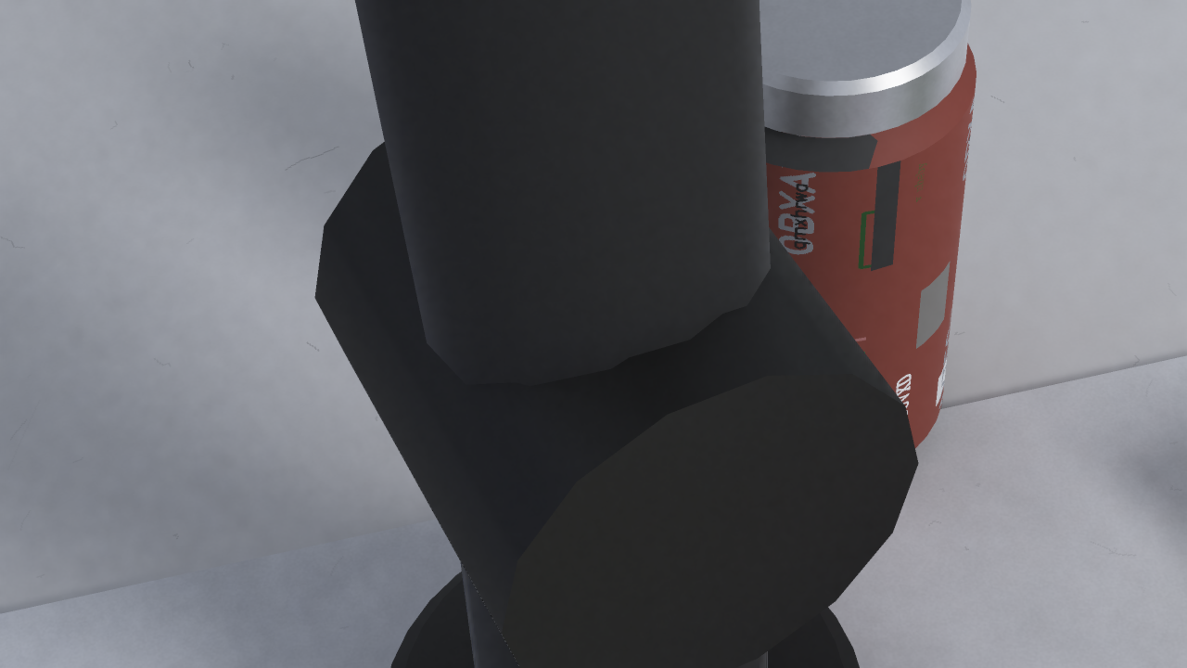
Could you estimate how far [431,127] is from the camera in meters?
0.327

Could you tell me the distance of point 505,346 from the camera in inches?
14.02

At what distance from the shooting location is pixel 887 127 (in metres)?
0.468

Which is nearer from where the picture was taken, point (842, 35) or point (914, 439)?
point (842, 35)

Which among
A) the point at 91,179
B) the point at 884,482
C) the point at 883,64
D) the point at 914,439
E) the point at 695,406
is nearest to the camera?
the point at 695,406

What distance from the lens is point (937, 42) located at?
0.465 metres

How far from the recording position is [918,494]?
547 millimetres

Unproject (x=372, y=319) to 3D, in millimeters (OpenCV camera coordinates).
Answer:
(-36, -2, 392)

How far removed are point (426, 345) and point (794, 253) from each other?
13.0 centimetres

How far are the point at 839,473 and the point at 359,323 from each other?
8.4 centimetres

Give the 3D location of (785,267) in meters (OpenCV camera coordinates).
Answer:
(0.031, -0.011, 0.385)

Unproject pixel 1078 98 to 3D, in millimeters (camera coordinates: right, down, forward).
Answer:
(131, -63, 640)

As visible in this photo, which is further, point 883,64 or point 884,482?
point 883,64

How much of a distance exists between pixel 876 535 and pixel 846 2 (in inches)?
5.02

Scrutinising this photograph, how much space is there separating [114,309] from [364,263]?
0.223 metres

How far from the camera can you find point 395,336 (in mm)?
385

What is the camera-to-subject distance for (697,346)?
1.168 ft

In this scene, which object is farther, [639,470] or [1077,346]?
[1077,346]

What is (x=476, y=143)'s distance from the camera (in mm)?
324

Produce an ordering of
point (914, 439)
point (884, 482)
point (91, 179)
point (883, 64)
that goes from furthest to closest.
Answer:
point (91, 179) > point (914, 439) > point (883, 64) > point (884, 482)

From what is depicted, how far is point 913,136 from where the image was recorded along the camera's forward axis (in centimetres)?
47.3

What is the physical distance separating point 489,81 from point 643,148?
25 mm

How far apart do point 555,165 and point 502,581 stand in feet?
0.237
